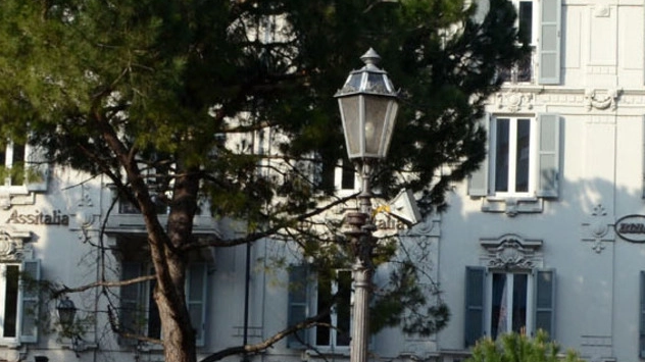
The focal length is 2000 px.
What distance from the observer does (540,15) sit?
37.5 metres

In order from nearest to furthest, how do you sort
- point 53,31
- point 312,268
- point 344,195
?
point 53,31
point 312,268
point 344,195

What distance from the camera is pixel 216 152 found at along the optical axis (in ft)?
78.7

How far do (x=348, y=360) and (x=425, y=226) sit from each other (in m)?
2.92

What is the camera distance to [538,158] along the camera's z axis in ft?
122

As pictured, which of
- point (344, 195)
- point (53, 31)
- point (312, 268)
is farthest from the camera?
point (344, 195)

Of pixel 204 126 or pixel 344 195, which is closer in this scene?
pixel 204 126

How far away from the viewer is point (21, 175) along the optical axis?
82.6 feet

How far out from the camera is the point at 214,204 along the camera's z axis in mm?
24284

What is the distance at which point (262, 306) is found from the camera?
37.4 m

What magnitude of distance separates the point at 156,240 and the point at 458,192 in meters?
13.6

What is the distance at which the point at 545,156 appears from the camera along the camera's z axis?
122 ft

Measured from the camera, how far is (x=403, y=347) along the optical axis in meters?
37.0

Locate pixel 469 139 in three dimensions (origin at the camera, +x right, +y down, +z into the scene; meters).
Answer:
(1.89, -0.53, 25.51)

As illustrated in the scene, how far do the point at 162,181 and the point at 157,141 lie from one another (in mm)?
3309

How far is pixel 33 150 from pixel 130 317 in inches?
347

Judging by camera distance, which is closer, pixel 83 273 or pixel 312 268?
pixel 312 268

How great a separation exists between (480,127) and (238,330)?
12.0m

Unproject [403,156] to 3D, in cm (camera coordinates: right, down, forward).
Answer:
(100, -30, 2468)

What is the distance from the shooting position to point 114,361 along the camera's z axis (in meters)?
37.9

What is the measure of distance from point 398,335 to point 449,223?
91.2 inches

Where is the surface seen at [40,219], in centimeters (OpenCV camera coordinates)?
(-534, 73, 3835)

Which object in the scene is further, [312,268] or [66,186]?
[66,186]
